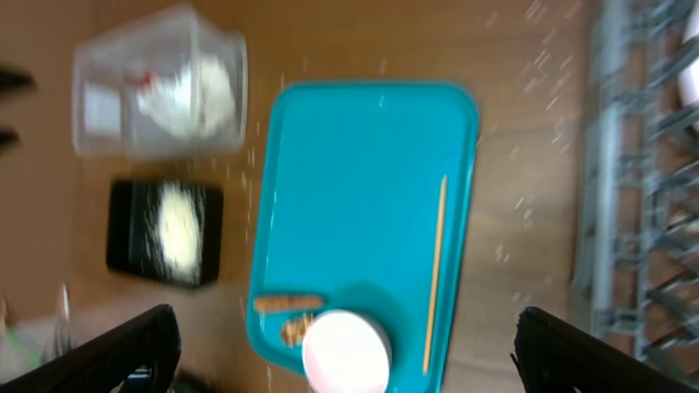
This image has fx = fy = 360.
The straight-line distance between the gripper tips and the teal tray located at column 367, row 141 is 40.0 centimetres.
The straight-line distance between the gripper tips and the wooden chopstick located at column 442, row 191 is 35.8 centimetres.
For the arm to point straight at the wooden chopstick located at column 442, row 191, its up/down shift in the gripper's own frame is 10.3 centimetres down.
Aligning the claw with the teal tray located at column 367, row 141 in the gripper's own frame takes 2.6 centimetres right and 6.2 centimetres down.
